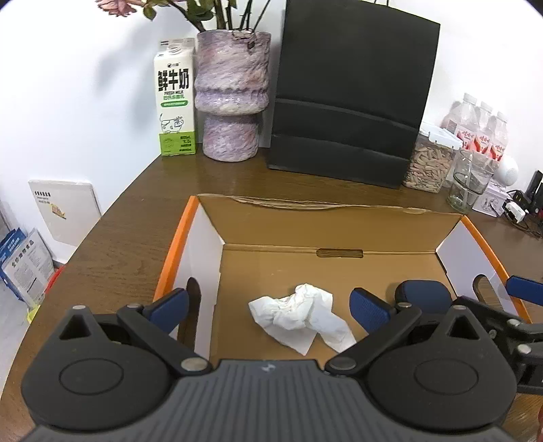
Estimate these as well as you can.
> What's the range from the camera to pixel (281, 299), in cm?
22.7 cm from the camera.
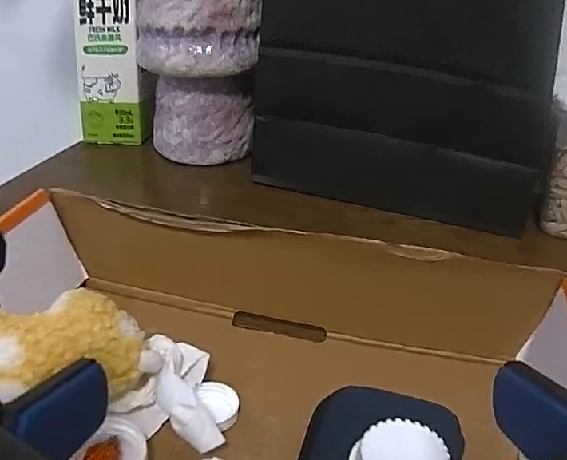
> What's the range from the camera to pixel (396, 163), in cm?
49.8 cm from the camera.
